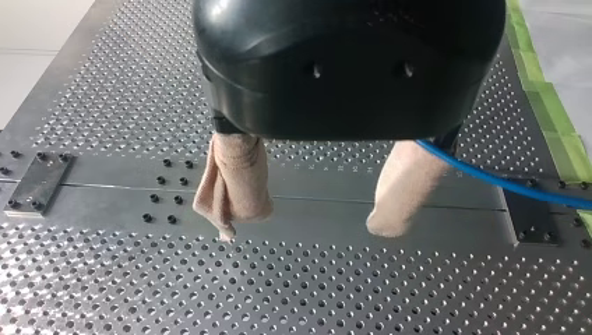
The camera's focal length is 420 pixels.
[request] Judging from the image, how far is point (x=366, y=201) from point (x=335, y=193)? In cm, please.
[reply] ~4.1 cm
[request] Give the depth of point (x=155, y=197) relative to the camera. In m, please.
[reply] ~0.544 m
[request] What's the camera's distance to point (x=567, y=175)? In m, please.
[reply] ~0.575 m
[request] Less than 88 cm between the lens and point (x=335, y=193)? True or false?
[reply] true
